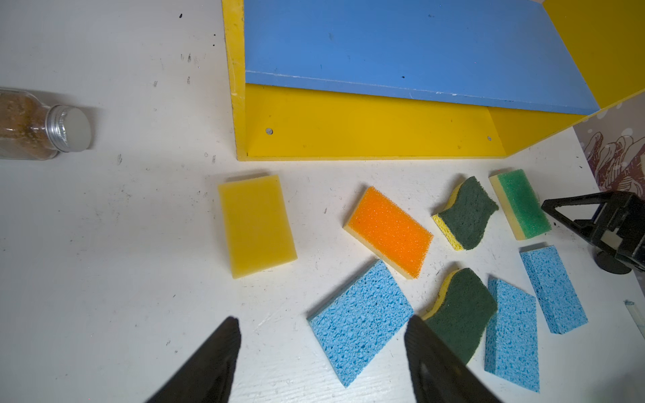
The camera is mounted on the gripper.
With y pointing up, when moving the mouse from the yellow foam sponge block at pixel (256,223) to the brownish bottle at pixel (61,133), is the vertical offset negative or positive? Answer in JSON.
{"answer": "positive"}
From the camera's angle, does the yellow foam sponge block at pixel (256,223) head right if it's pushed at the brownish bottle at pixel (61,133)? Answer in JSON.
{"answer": "no"}
